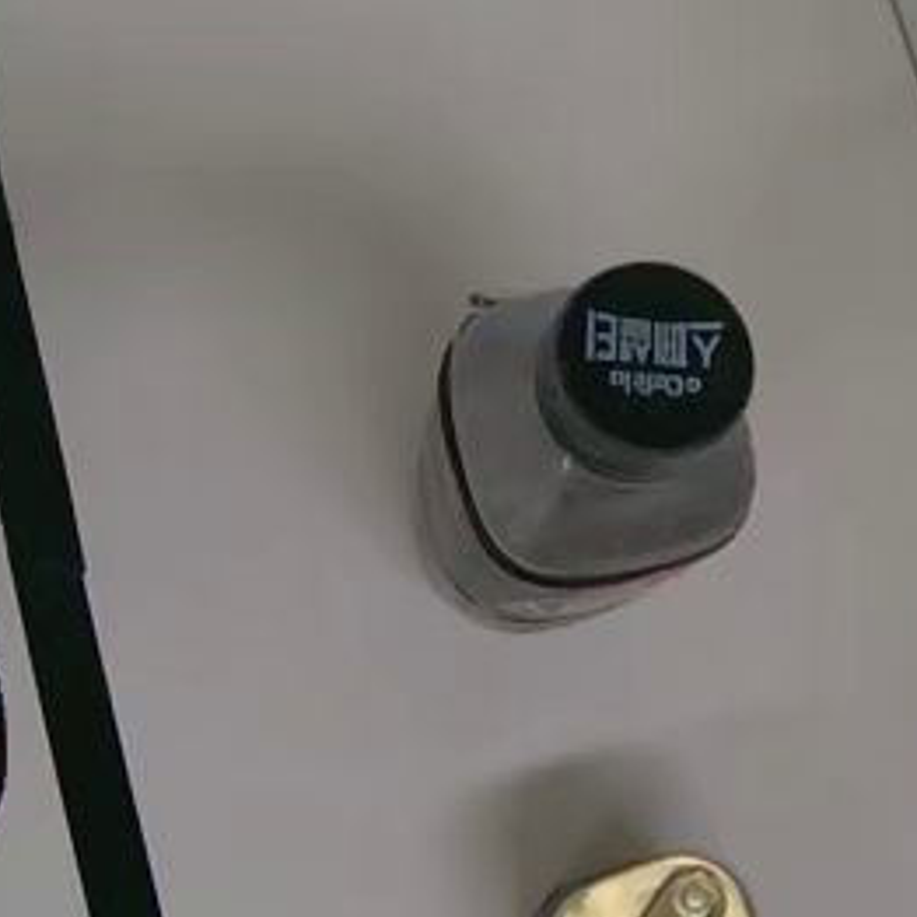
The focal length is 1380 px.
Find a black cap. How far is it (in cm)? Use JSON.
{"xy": [656, 351], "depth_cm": 25.7}
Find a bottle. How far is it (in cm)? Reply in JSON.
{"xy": [586, 463], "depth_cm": 26.6}
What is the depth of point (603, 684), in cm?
40.9
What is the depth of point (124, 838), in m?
0.375
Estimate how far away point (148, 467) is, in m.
0.398
